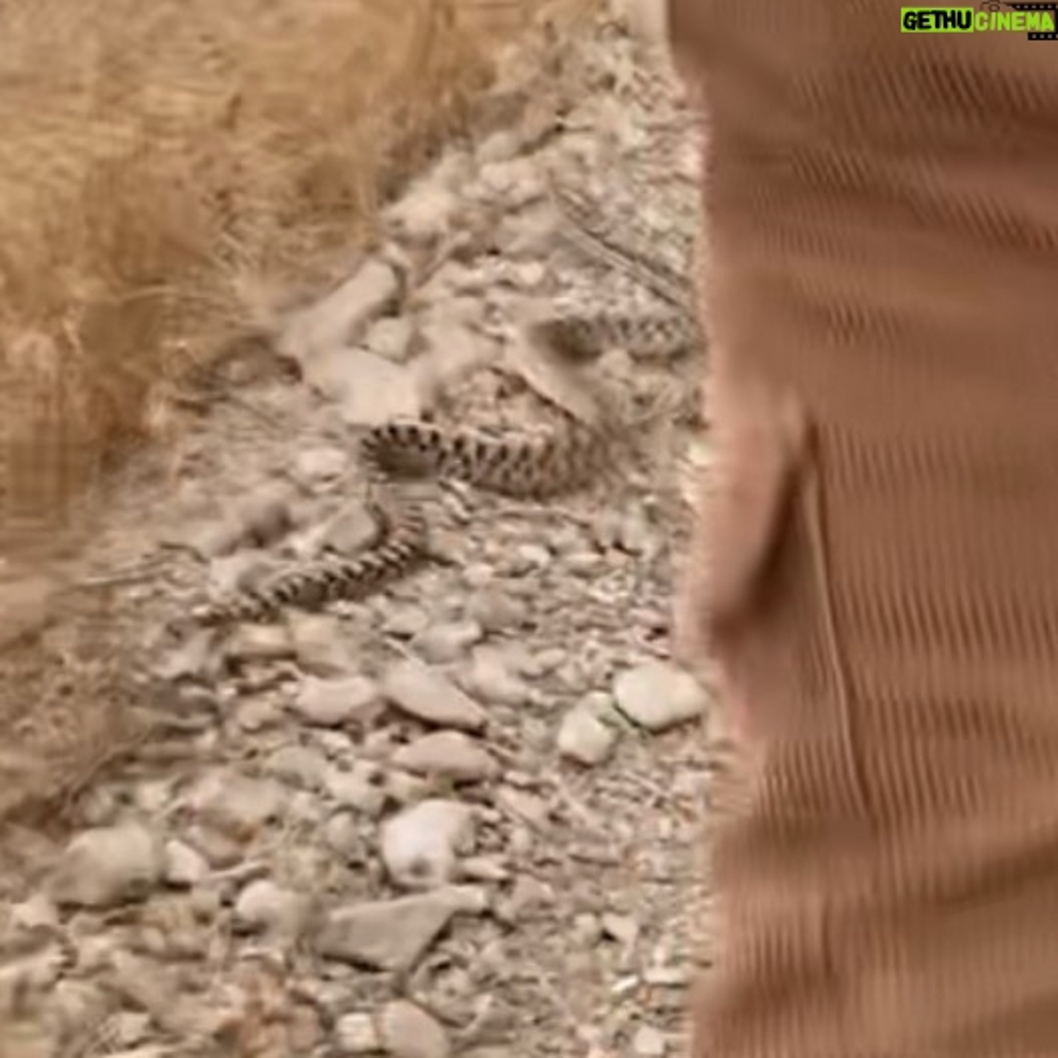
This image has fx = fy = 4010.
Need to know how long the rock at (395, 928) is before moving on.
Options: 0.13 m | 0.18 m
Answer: 0.13 m
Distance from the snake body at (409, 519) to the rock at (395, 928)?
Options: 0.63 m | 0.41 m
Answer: 0.41 m
